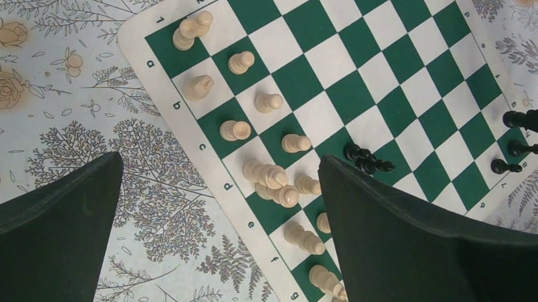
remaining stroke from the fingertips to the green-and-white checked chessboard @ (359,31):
7.2 inches
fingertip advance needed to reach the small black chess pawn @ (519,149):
4.9 inches
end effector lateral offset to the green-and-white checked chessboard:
right by 4.9 inches
